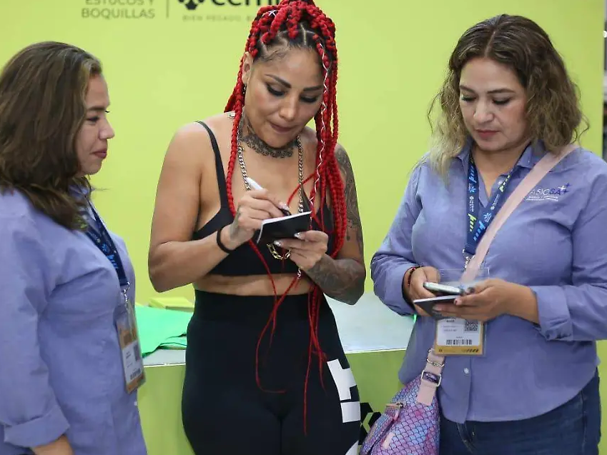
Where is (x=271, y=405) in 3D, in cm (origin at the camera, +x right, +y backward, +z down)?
(-7, -182, 38)

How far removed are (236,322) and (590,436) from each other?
0.82 metres

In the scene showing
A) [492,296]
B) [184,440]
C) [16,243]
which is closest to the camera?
[16,243]

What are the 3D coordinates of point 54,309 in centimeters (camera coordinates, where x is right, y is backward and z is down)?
(-46, -157, 15)

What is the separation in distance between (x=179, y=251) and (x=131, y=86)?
223 cm

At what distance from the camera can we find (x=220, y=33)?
3.91 metres

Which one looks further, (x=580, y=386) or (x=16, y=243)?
(x=580, y=386)

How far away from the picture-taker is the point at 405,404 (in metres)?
1.93

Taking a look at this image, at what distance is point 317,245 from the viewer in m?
1.80

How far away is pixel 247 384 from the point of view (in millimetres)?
1809

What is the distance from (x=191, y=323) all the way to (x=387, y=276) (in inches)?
18.5

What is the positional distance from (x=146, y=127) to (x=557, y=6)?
2170 mm

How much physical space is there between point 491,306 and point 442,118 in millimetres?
518

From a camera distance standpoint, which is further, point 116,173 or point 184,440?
point 116,173

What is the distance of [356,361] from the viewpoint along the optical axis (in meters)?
2.47

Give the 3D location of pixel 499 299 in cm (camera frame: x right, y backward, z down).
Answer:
(41, -177, 15)

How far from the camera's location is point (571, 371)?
1863 mm

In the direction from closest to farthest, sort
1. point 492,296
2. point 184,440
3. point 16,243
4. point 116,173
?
point 16,243
point 492,296
point 184,440
point 116,173

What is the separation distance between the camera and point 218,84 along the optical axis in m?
3.94

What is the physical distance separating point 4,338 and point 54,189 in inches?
11.7

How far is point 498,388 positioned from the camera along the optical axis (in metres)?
1.83

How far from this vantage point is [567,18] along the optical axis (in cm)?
437
